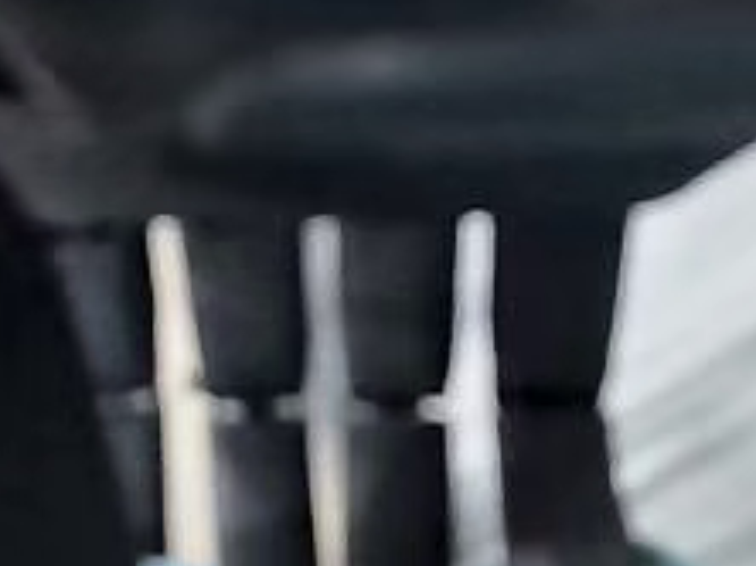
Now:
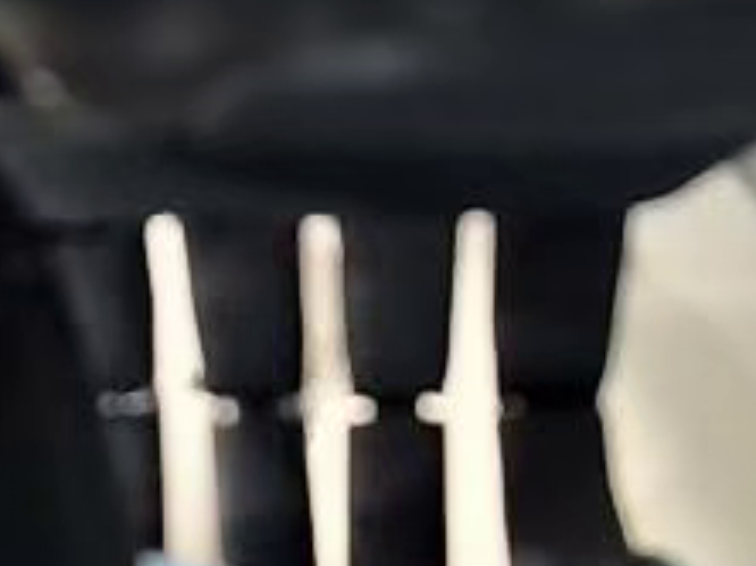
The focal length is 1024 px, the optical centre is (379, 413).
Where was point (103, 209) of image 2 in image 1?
on the gripper
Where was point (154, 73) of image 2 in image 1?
on the gripper
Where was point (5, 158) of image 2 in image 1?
on the gripper
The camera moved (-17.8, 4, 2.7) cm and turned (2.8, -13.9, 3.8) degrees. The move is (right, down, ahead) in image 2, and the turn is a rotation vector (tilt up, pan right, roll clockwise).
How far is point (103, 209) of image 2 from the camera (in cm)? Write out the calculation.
In image 1: it moves with the camera, so can't triangulate
Estimated depth ≈ 7.4 cm
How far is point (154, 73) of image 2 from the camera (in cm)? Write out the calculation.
In image 1: it moves with the camera, so can't triangulate
Estimated depth ≈ 5.3 cm
